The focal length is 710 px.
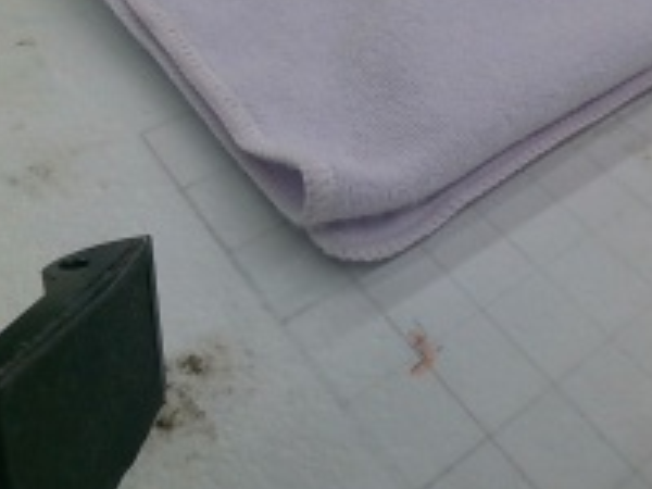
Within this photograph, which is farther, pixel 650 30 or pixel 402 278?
pixel 650 30

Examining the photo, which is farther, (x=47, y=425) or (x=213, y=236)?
(x=213, y=236)

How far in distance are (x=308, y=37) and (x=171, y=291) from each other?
0.088 meters

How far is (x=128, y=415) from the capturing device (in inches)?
3.70

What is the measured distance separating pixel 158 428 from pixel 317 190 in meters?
0.060

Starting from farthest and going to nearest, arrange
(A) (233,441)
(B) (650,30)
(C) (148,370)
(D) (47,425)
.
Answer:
(B) (650,30) → (A) (233,441) → (C) (148,370) → (D) (47,425)

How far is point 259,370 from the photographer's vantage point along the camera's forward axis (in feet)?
0.504

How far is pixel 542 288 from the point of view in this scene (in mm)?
167

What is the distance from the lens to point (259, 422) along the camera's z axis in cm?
14.7

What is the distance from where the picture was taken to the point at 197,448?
0.471 feet

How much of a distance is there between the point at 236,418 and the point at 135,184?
70 millimetres

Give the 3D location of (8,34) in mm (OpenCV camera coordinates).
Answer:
(-95, -63, 219)

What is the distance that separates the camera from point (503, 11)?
0.212 m

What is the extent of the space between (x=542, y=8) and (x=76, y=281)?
0.175m

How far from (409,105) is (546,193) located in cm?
4.3

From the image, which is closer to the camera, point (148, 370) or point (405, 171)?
point (148, 370)

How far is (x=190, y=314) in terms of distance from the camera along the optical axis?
6.37 inches

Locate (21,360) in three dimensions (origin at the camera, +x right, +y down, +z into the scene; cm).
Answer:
(-2.9, 1.1, 7.0)

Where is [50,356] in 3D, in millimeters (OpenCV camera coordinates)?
(-28, 11, 75)

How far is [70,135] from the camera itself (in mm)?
194

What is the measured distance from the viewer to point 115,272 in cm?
9.4

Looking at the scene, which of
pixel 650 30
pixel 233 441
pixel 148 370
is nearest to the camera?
pixel 148 370

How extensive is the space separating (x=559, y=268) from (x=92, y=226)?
4.48 inches
